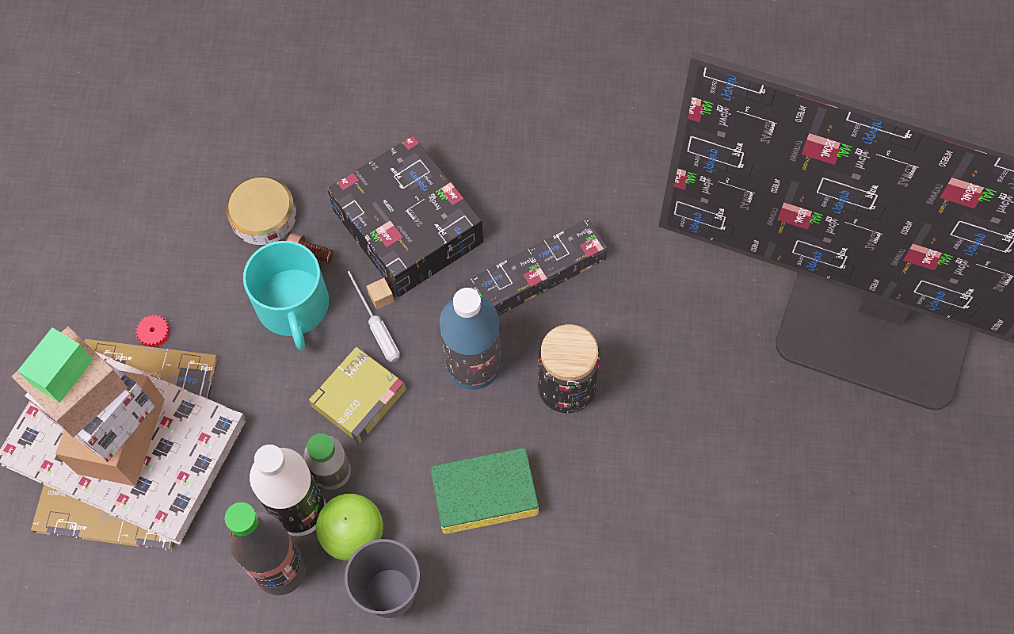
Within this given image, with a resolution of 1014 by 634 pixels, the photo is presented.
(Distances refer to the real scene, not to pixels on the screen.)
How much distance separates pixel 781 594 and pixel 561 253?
48.2 centimetres

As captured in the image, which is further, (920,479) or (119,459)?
(920,479)

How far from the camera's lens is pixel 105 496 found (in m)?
1.526

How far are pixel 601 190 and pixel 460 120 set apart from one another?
0.700 ft

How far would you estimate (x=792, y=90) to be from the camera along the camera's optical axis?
49.99 inches

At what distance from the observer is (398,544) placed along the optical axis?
1447mm

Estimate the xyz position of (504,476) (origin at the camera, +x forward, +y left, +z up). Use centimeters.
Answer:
(152.9, 0.3, -18.4)

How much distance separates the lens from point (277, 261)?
1.644m

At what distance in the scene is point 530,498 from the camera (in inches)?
59.76

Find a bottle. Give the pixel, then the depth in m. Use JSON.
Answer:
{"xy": [287, 488], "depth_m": 1.403}

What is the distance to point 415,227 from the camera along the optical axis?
1.631 metres

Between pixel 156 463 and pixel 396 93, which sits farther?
pixel 396 93

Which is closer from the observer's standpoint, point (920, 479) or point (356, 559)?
point (356, 559)

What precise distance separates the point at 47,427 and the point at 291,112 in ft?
1.702

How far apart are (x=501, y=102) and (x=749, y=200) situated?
0.435 meters

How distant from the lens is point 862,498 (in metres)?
1.548

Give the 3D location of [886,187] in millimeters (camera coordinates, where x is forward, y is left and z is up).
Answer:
(1355, -387, 132)

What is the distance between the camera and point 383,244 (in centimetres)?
162.2
